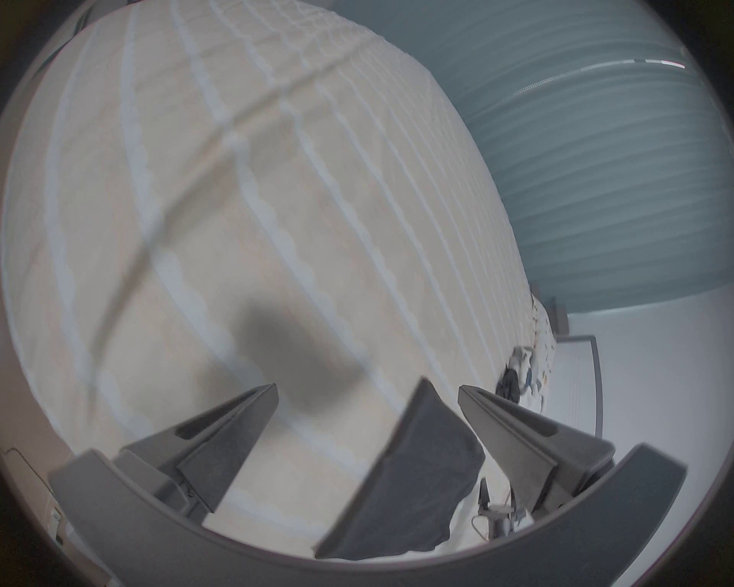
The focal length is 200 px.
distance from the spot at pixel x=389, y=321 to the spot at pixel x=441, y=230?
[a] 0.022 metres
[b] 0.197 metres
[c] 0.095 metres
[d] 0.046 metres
b
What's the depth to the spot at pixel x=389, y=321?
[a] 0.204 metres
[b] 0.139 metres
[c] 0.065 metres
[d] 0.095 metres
a
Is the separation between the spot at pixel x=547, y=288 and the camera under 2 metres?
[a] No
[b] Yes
b
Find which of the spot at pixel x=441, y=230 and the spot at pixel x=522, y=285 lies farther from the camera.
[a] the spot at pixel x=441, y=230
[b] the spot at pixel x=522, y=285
b
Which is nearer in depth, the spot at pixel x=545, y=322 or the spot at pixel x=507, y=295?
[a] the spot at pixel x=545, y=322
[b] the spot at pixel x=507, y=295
b
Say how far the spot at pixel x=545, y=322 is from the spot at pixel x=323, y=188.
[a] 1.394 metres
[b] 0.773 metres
a
